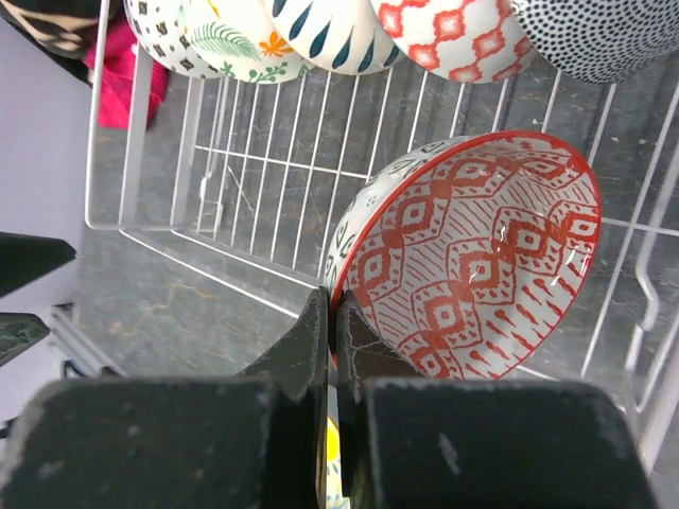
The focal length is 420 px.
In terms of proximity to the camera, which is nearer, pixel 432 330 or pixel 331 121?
pixel 432 330

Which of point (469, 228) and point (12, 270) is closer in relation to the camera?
point (469, 228)

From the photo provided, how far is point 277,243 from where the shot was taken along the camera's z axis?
0.41 meters

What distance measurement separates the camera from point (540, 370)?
10.72 inches

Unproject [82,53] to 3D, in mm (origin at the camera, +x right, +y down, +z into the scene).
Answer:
(-363, -285, 578)

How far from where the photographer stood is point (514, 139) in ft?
0.46

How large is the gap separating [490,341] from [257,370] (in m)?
0.14

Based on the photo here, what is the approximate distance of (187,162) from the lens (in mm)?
409

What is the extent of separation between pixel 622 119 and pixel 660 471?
205mm

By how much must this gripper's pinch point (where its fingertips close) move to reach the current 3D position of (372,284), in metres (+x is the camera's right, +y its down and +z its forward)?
(0.017, -0.004, 0.033)

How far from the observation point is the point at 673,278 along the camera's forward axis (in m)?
0.23

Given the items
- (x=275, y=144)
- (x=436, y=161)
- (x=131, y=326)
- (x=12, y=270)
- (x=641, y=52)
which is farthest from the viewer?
(x=131, y=326)

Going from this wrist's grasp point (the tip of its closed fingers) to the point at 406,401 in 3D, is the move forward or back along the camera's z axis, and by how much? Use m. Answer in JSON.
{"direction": "back", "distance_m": 0.116}

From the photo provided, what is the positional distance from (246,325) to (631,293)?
13.43 inches

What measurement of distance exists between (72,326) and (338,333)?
773 millimetres

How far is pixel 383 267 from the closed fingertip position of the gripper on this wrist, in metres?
0.04

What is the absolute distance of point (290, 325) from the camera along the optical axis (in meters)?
0.40

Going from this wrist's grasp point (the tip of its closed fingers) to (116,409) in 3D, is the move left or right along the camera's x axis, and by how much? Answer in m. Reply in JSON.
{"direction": "left", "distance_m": 0.016}

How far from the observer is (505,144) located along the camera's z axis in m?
0.14

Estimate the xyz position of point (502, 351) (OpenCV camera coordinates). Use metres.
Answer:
(0.074, 0.043, 0.187)

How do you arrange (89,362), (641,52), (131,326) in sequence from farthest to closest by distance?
1. (89,362)
2. (131,326)
3. (641,52)

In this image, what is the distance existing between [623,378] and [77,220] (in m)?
0.82

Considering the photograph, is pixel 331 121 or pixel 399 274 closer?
pixel 399 274

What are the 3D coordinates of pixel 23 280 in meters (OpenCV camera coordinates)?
(-0.196, 0.015, 0.254)

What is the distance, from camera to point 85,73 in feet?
2.19

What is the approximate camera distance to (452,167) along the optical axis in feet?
0.55

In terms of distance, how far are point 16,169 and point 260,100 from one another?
0.49m
